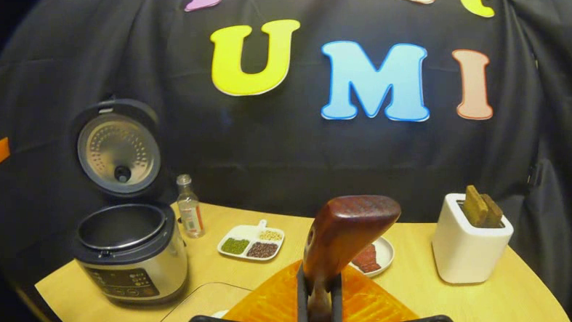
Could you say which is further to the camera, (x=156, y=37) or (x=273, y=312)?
(x=156, y=37)

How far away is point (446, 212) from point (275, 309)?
1.793ft

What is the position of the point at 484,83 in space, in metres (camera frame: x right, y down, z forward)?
(0.779, -0.366, 0.636)

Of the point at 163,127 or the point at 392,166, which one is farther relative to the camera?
the point at 163,127

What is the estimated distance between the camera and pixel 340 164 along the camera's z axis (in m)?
0.81

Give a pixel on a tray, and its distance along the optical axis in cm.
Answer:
(250,243), 59.3 cm

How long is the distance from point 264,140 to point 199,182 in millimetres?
339

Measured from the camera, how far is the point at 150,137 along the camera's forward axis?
42.7cm

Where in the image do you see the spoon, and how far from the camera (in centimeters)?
[344, 235], 8.0 centimeters

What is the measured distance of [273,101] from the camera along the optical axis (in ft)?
2.64

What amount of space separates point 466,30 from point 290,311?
1149 millimetres

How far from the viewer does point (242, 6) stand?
29.86 inches

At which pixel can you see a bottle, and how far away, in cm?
(189, 206), 60.7 cm

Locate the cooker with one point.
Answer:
(129, 249)

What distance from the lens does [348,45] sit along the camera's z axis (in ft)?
2.38

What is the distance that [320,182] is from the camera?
33.10 inches

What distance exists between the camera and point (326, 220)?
0.263ft

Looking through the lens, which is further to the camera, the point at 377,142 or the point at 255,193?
the point at 255,193

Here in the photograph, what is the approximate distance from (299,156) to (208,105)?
0.41 meters

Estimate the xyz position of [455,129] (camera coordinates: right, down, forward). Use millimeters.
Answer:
(627, -138, 703)

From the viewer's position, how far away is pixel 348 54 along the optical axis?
73.2 cm

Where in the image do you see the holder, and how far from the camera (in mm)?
[469,243], 313 mm
